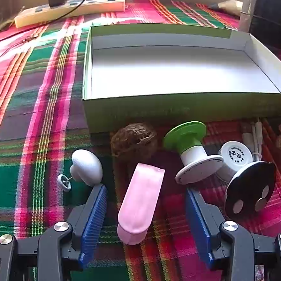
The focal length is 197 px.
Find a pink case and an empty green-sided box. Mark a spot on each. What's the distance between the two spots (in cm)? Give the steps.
Pink case: at (140, 202), depth ≈ 10.1 cm
Empty green-sided box: at (177, 71), depth ≈ 21.5 cm
Offset in the image plane ≈ 11.7 cm
Depth offset = 21.5 − 10.1 = 11.4 cm
Straight-line distance = √(offset in the image plane² + depth offset²) = √(11.7² + 11.4²) = 16.3 cm
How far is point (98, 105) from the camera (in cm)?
13.2
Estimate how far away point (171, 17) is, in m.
0.357
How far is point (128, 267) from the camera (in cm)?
9.9
